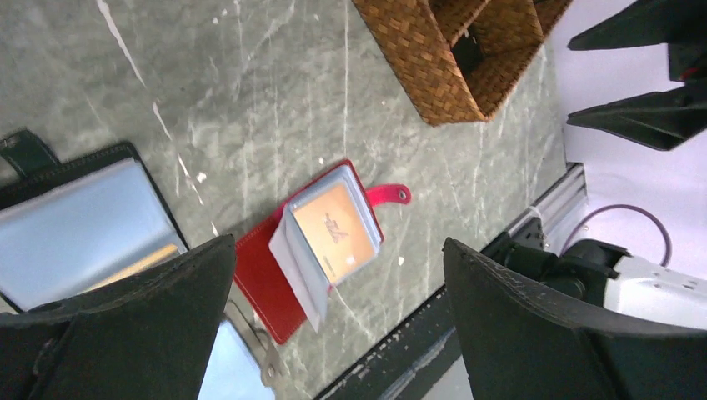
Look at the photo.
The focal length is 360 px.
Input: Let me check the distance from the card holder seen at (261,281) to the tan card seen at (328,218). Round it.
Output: Straight line: 8cm.
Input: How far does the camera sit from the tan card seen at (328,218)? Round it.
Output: Looks like 34cm.
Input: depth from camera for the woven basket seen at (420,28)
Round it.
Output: 32cm from the camera.
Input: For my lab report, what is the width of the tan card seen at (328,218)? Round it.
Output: About 5cm across.
